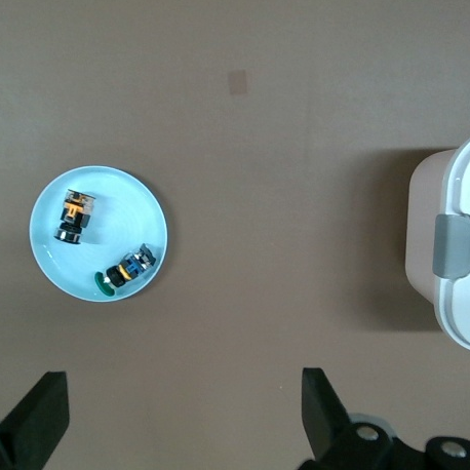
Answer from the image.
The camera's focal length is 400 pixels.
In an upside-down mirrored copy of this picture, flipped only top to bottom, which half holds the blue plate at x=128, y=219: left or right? Left
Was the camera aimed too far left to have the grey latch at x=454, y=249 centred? Yes
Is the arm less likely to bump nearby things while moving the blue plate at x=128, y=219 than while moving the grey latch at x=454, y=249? No
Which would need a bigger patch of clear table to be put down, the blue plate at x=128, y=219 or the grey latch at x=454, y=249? The blue plate
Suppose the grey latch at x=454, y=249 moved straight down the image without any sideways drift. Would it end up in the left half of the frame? No
